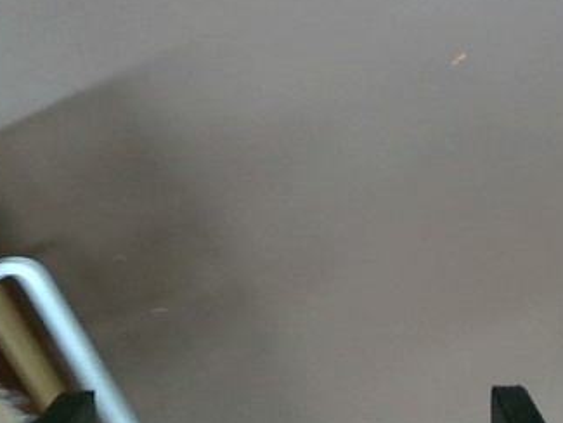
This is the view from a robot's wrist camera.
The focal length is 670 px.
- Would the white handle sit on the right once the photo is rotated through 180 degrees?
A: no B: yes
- B
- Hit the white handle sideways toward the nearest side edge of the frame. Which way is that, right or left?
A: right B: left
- B
